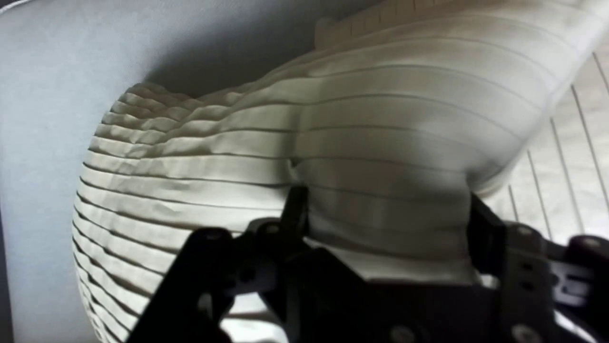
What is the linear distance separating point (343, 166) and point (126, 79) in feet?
1.312

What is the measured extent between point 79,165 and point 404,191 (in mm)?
470

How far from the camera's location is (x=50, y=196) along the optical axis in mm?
483

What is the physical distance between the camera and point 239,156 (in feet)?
0.572

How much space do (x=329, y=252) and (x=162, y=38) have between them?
1.369 ft

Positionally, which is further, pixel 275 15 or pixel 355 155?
pixel 275 15

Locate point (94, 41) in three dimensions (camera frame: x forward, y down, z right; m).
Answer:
(0.457, -0.171, -0.278)

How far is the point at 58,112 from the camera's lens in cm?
48.0

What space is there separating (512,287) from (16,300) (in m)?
0.651

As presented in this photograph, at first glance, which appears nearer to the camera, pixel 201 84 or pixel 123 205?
pixel 123 205

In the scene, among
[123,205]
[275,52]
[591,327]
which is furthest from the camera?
[275,52]

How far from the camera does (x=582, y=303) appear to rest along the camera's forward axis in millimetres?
114

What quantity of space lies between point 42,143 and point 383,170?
53.2 cm

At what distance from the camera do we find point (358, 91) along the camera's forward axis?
0.154 m

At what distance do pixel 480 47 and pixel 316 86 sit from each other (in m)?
0.072

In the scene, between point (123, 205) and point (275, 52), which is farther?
point (275, 52)

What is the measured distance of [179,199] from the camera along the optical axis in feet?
0.627

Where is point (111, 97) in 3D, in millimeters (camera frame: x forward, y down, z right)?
(446, -95, -250)

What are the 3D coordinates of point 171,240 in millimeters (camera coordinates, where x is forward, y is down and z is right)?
(190, 37, -74)

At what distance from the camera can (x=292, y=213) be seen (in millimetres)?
135

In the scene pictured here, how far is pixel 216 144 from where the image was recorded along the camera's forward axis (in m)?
0.185

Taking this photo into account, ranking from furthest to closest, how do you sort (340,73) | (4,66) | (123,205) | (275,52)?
(4,66) → (275,52) → (123,205) → (340,73)

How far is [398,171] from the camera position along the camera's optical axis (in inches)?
5.50
